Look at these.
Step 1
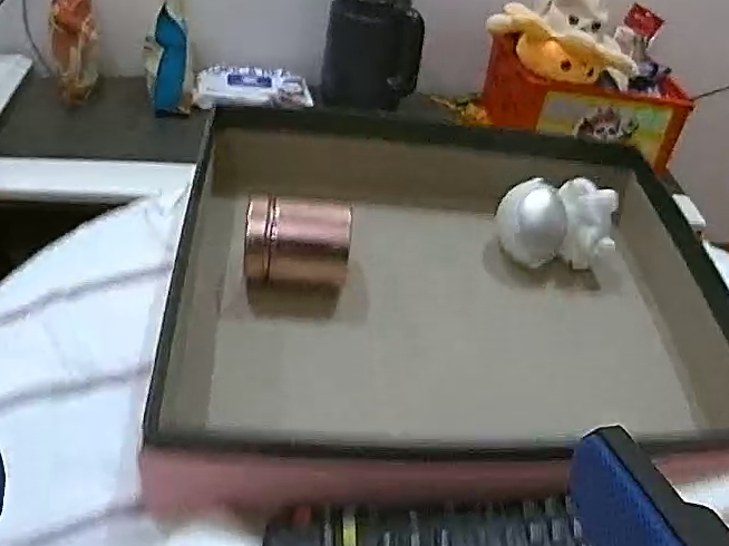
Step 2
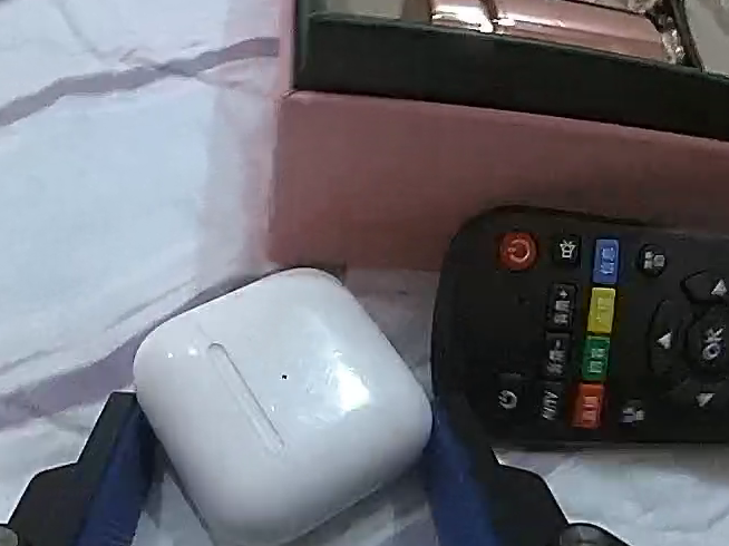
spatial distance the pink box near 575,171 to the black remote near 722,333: 0.042 m
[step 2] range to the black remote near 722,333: 0.108 m
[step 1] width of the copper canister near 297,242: 0.055 m
